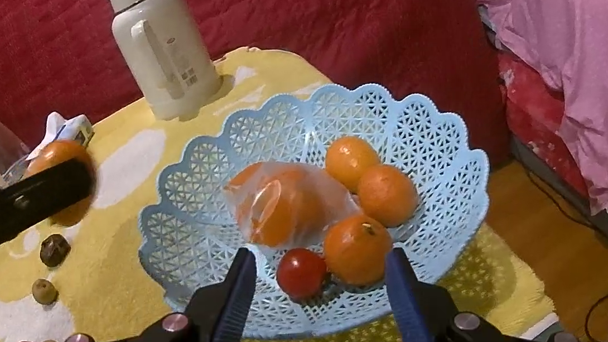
Q: I'm curious how wide the tomato at column 300, row 275 is.
A: 26 mm B: 14 mm C: 48 mm D: 88 mm
A: A
Q: Compare the tomato at column 300, row 275 with the light-blue lattice basket at column 192, row 237: which one is closer to the camera?
A: the light-blue lattice basket B: the tomato
A: B
